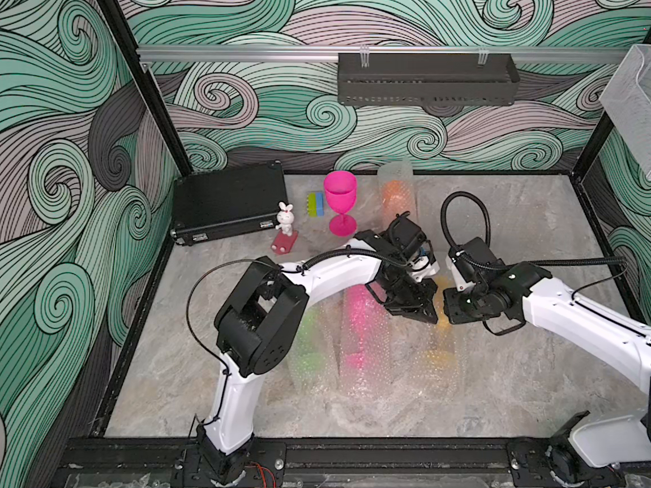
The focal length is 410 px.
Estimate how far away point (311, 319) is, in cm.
86.1
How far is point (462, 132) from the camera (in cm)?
118.0
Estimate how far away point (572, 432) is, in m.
0.646
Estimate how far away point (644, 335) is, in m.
0.471
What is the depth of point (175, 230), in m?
1.016
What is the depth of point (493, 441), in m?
0.789
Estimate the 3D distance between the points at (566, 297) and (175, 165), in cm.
108.9
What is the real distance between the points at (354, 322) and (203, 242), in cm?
46.9
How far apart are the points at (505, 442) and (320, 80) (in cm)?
90.2
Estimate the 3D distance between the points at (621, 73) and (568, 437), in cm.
78.6
